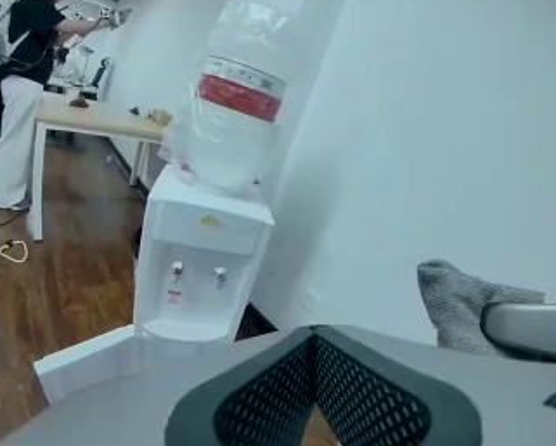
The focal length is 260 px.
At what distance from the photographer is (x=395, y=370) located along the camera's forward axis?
6.9 cm

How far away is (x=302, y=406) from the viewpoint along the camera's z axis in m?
0.10

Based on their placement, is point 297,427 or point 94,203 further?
point 94,203

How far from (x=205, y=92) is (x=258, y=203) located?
0.30 meters

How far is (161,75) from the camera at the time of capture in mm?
2079

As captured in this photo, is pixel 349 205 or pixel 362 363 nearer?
pixel 362 363

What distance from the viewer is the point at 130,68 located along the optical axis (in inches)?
105.03

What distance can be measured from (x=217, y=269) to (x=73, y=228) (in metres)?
1.57

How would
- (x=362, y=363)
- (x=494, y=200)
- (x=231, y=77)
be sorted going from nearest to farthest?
(x=362, y=363) < (x=231, y=77) < (x=494, y=200)

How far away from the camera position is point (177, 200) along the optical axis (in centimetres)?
55.9

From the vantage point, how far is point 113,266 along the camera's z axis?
145.6 centimetres

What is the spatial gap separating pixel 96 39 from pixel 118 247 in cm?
398.2

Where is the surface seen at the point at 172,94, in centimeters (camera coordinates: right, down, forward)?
(-88.0, -101.1, 192.7)

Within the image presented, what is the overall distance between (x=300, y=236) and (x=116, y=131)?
3.909 feet

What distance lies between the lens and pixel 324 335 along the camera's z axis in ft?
0.32

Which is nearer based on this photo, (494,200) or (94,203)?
(494,200)

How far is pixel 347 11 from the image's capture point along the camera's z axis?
92.1 cm

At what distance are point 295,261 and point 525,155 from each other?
3.364 ft

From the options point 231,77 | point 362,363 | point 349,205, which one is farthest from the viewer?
point 349,205

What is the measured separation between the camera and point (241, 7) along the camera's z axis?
45.7 centimetres

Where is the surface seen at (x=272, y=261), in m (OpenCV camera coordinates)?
(-0.028, 0.195, 1.338)

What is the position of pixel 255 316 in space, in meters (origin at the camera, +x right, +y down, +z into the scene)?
(-0.132, 0.524, 1.451)

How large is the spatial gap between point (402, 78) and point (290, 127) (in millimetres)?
529
